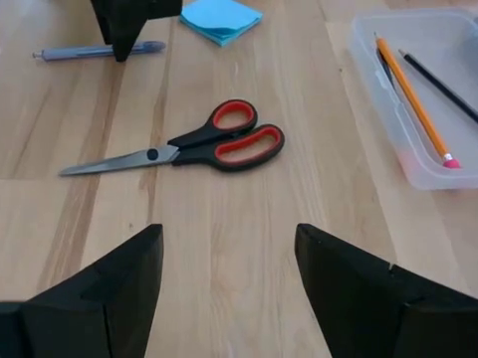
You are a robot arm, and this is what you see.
Own-frame vertical end effector shift toward the dark pencil at (460, 99) = Up
the dark pencil at (460, 99) lateral displacement relative to the gripper = 252 millimeters to the right
the scissors at (196, 148) side-to-side offset relative to the gripper = 12 millimeters to the left
TCP approach offset of the scissors at (196, 148) = 178 millimeters
distance from camera to the dark pencil at (460, 99) = 320 millimeters
